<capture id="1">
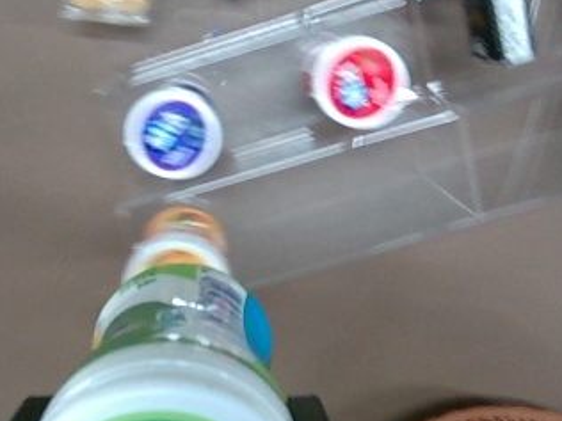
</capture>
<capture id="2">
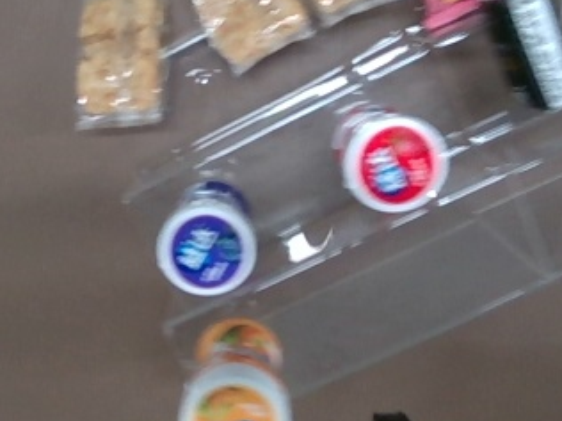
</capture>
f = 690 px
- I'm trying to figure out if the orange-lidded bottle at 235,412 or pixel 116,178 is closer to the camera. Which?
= orange-lidded bottle at 235,412
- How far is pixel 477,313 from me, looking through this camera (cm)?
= 59.8
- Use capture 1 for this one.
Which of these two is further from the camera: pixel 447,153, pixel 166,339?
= pixel 447,153
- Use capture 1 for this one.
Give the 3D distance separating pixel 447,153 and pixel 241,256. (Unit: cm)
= 20.3
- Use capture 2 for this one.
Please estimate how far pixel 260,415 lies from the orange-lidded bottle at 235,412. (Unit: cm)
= 1.3
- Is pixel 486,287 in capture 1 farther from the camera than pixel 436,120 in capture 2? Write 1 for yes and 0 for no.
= 1
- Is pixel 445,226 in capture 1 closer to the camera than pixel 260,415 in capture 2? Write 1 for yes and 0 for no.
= 0
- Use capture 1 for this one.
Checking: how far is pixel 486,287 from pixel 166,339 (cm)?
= 55.0
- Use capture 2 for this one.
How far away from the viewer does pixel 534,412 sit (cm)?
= 62.4
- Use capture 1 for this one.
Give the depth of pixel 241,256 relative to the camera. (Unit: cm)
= 61.9
